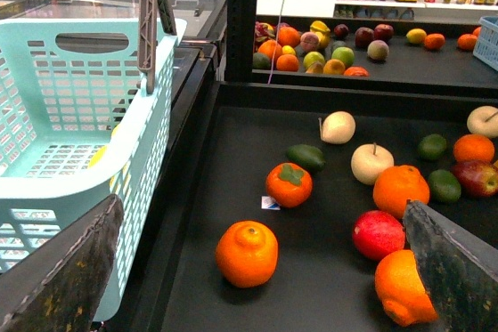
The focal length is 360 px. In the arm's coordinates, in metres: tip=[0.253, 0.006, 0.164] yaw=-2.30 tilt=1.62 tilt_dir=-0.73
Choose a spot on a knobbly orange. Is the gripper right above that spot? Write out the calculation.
Knobbly orange: at (247, 252)
Spot straight below the gripper: below the picture
Error right in the picture ≈ 0.023 m
Error up in the picture ≈ 0.281 m
Picture right, in the arm's axes = (cos(yaw), sin(yaw)) = (cos(-2.30), sin(-2.30)) = (-0.666, -0.746)
Picture up, in the arm's axes = (-sin(yaw), cos(yaw)) = (0.746, -0.666)
Move = error right × picture right + error up × picture up = 0.023 × (-0.666, -0.746) + 0.281 × (0.746, -0.666) = (0.194, -0.204) m
New position = tip + move = (0.253, 0.006) + (0.194, -0.204) = (0.447, -0.198) m
Length of the move = √(0.194² + (-0.204)²) = 0.282 m
Lined up (within 0.02 m)? 0.282 ≥ 0.02, so no
